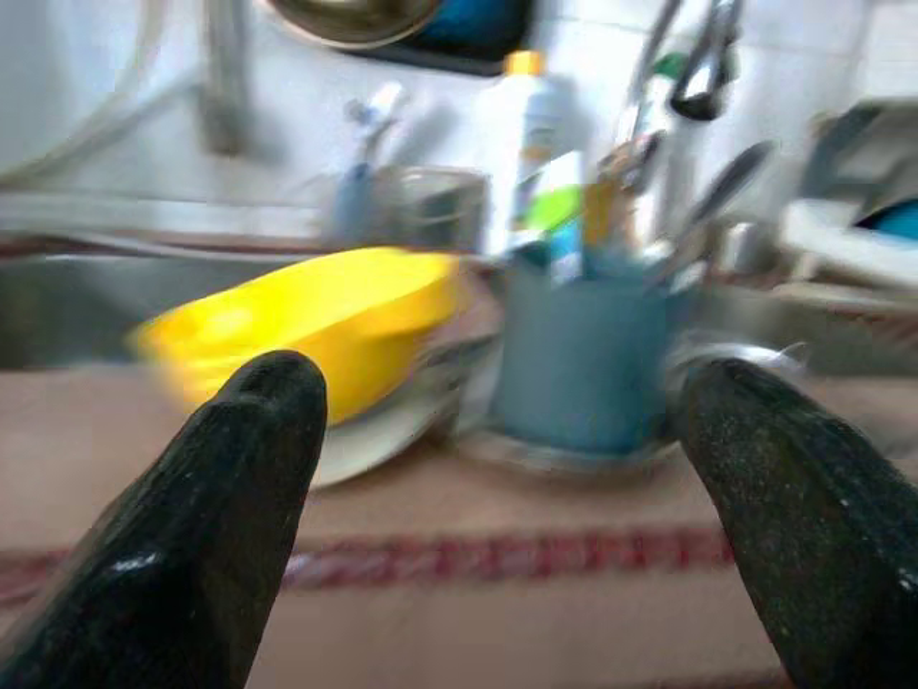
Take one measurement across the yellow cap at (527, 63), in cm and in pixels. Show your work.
True size: about 3.9 cm
Opposite edges: (505, 63), (541, 63)
Size in the image = 541 - 505 = 36 px
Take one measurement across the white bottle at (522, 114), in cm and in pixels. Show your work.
True size: about 17.8 cm
Opposite edges: (522, 52), (522, 218)
Size in the image = 218 - 52 = 166 px
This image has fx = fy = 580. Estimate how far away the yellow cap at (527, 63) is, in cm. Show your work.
Distance = focal length * true size / size in the image = 580 * 3.9 / 36 = 62.8 cm
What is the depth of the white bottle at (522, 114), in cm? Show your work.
Distance = focal length * true size / size in the image = 580 * 17.8 / 166 = 62.2 cm
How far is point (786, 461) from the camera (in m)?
0.073
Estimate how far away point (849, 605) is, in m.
0.062
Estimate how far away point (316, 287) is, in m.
0.296
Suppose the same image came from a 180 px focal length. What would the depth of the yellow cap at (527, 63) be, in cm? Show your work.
Distance = focal length * true size / size in the image = 180 * 3.9 / 36 = 19.5 cm
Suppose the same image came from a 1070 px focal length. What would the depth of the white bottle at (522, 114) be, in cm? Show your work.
Distance = focal length * true size / size in the image = 1070 * 17.8 / 166 = 114.7 cm
